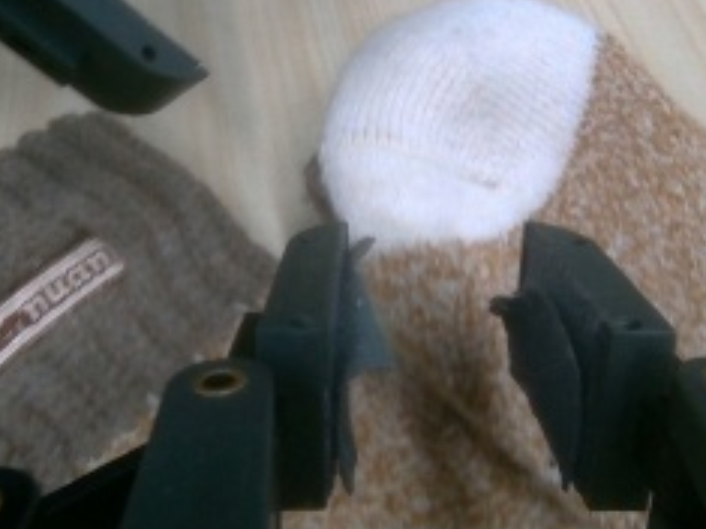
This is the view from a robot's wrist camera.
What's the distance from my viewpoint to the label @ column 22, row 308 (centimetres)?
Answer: 14.2 cm.
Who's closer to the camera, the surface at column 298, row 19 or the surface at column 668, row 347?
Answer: The surface at column 668, row 347.
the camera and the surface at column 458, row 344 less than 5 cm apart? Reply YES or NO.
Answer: NO.
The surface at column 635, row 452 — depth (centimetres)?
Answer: 7.5 cm.
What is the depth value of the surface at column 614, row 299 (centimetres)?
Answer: 7.7 cm.
